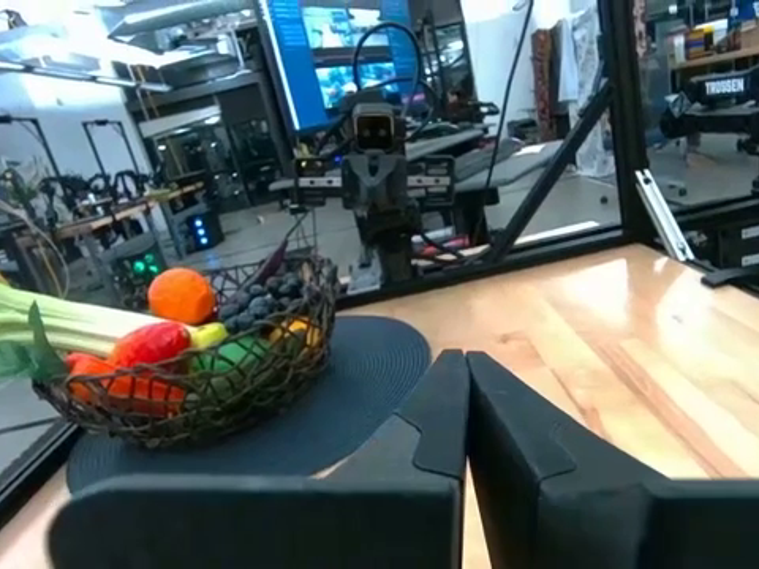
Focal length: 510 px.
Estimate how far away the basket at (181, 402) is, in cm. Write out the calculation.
True size ≈ 24.7 cm
Opposite edges: (103, 432), (337, 284)
Size in pixels = √((337 − 103)² + (432 − 284)²) = 277 px
Depth = focal length × true size / size in pixels = 510 × 24.7 / 277 = 45.5 cm
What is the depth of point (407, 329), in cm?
63.2
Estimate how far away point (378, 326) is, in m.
0.658
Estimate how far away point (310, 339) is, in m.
0.491
